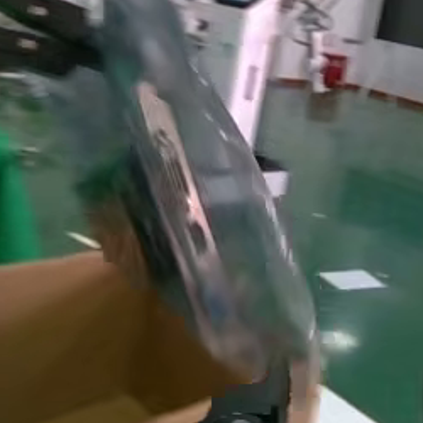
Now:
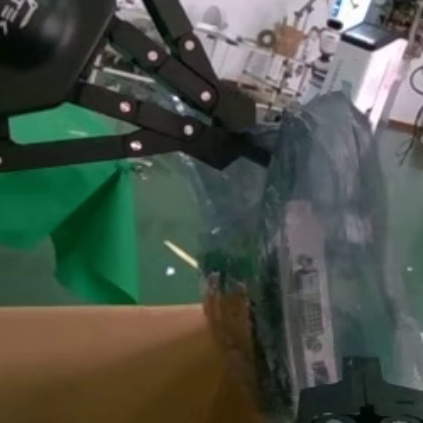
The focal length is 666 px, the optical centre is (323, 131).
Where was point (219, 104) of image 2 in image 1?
[52, 17]
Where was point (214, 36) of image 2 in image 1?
hidden
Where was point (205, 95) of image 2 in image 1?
[38, 10]
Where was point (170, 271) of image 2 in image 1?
hidden
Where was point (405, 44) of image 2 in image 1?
out of view
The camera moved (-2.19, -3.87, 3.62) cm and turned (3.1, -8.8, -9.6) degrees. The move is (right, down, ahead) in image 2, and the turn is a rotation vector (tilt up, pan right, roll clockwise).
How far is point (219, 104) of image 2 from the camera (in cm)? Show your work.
Match in image 1: (52, 17)
Lens distortion: small
Corrected for the turn = (52, 17) rotated by (-3.1, 8.8, 9.6) degrees = (185, 25)
Shift in y = 25 - 104 = -79 px
Pixels from centre = 25 - 131 = -106 px
Depth = (focal length * move down - pixels from centre * move ahead) / shift = (666 * (-3.87) - (-106) * 3.62) / (-79) = (-2577.42 - (-383.72)) / (-79) = -2193.7 / (-79) = 27.8 cm
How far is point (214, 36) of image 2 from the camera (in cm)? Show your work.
Match in image 1: hidden, so can't triangulate
Depth ~ 620.6 cm
